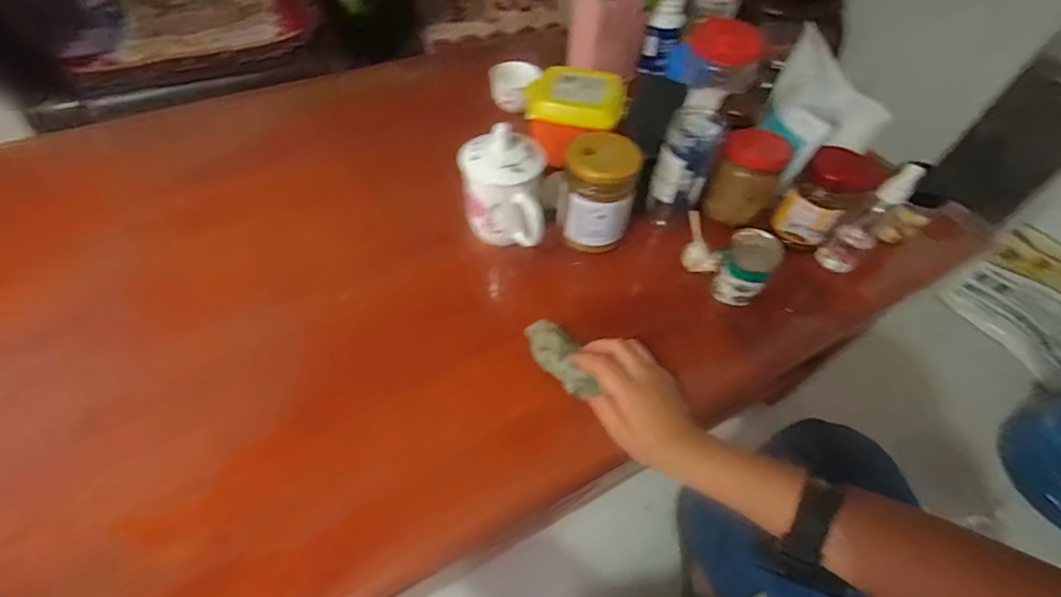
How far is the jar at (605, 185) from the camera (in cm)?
51.5
